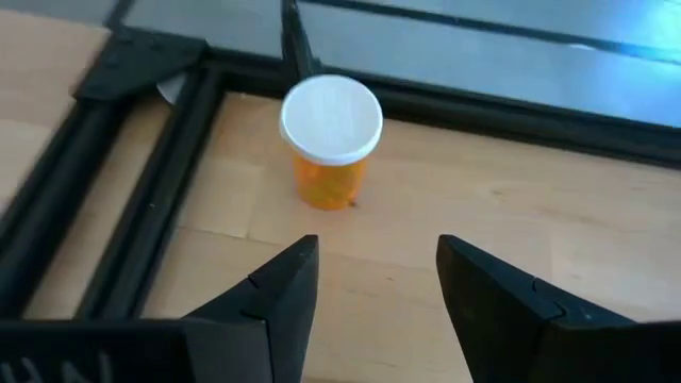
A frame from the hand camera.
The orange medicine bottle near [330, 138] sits 147 mm from the camera.
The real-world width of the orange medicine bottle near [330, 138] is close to 39 mm.
